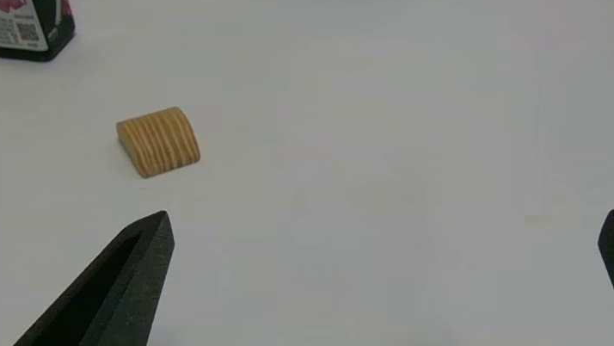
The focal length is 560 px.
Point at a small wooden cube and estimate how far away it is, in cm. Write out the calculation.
Pixel: (157, 140)
Edges: (127, 152), (191, 131)
Span in the image = √((191 − 127)² + (152 − 131)²) = 67 px
True span ≈ 3.2 cm
Depth = focal length × true span / span in the image = 560 × 3.2 / 67 = 26.7 cm
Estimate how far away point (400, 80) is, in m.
0.340
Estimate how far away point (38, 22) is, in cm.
30.9
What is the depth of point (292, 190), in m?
0.268
